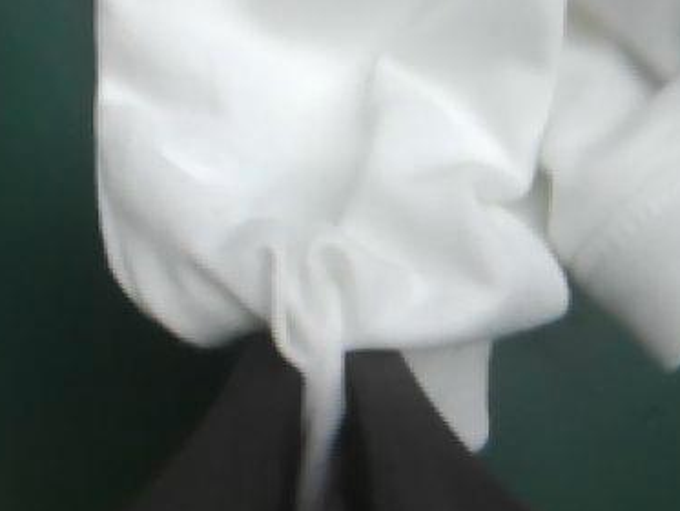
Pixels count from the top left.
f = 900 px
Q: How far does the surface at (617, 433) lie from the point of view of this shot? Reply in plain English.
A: The surface at (617, 433) lies at roughly 18.5 centimetres from the camera.
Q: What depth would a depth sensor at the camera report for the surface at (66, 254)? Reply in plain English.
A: The distance between the lens and the surface at (66, 254) is 17.1 centimetres.
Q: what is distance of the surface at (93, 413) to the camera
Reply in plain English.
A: In camera coordinates, the surface at (93, 413) has a depth of 17.3 centimetres.
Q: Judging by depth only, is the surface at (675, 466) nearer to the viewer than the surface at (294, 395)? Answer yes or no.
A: No.
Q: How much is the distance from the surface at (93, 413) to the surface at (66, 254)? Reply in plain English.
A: The vector from the surface at (93, 413) to the surface at (66, 254) has a length of 3.0 centimetres.
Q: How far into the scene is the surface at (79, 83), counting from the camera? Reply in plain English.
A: The camera sees the surface at (79, 83) at a depth of 17.0 centimetres.
